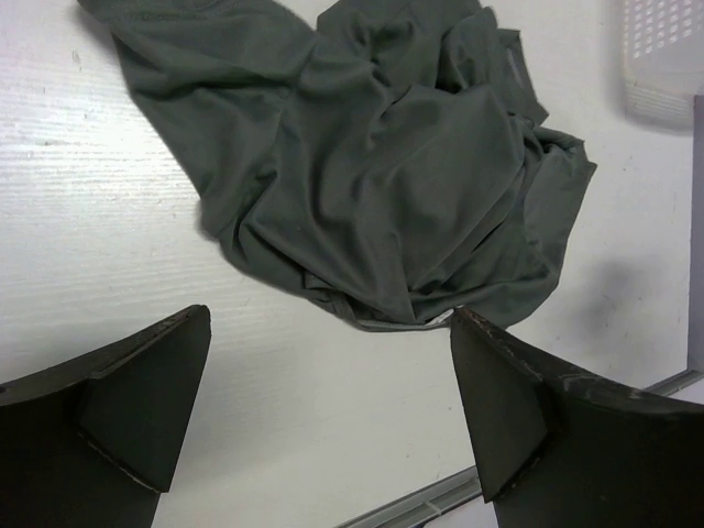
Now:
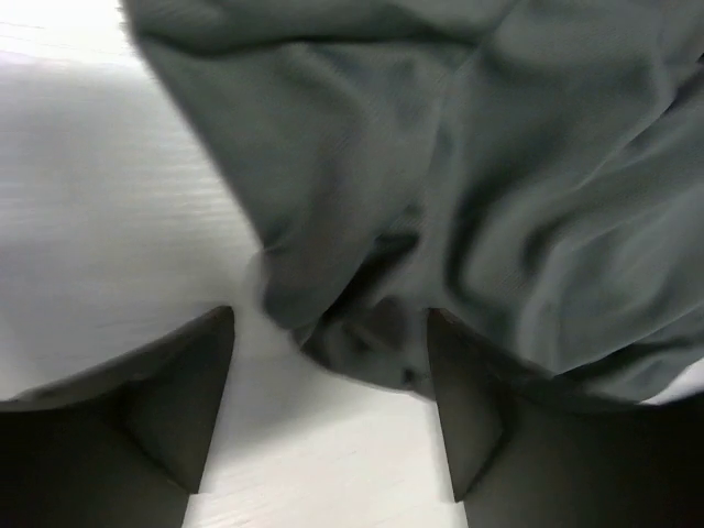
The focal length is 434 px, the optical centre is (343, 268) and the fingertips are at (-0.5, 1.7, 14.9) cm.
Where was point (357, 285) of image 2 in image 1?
[251, 205]
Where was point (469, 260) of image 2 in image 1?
[321, 199]
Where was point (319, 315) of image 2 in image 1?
[232, 223]
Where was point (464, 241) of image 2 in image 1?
[316, 188]
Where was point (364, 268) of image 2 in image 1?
[253, 196]
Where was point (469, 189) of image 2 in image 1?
[313, 158]
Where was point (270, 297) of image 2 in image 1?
[204, 219]
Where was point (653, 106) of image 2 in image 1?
[383, 101]
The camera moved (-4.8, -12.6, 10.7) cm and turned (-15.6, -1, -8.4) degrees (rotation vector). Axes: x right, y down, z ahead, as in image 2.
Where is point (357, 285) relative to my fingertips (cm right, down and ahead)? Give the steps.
Same point in image 1: (251, 205)
Lens distortion: small
Without the rotation = (251, 205) rotated by (15.6, 1, 8.4) degrees = (272, 63)
Parallax in y = 63 - 285 = -222 px
Pixels from centre = 63 - 268 = -205 px
Depth = (focal length * move down - pixels from centre * move ahead) / parallax = (434 * (-12.6) - (-205) * 10.7) / (-222) = (-5468.4 - (-2193.5)) / (-222) = -3274.9 / (-222) = 14.8 cm
Right of the camera = (x - centre x) * depth / focal length = (357 - 343) * 14.8 / 434 = 0.5 cm
Down from the camera = (y - centre y) * depth / focal length = (285 - 268) * 14.8 / 434 = 0.6 cm
From the fingertips = (right, down, depth) - fingertips = (0.5, 0.6, 14.8) - (-0.5, 1.7, 14.9) = (1.0, -1.1, -0.1) cm
Between the fingers? maybe
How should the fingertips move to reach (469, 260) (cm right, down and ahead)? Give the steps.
Same point in image 1: (321, 199)
Lens distortion: small
Without the rotation = (321, 199) rotated by (15.6, 1, 8.4) degrees = (347, 67)
Parallax in y = 67 - 260 = -193 px
Pixels from centre = 67 - 268 = -201 px
Depth = (focal length * move down - pixels from centre * move ahead) / parallax = (434 * (-12.6) - (-201) * 10.7) / (-193) = (-5468.4 - (-2150.7)) / (-193) = -3317.7 / (-193) = 17.2 cm
Right of the camera = (x - centre x) * depth / focal length = (469 - 343) * 17.2 / 434 = 5.0 cm
Down from the camera = (y - centre y) * depth / focal length = (260 - 268) * 17.2 / 434 = -0.3 cm
From the fingertips = (right, down, depth) - fingertips = (5.0, -0.3, 17.2) - (-0.5, 1.7, 14.9) = (5.5, -2.0, 2.3) cm
Between the fingers? no
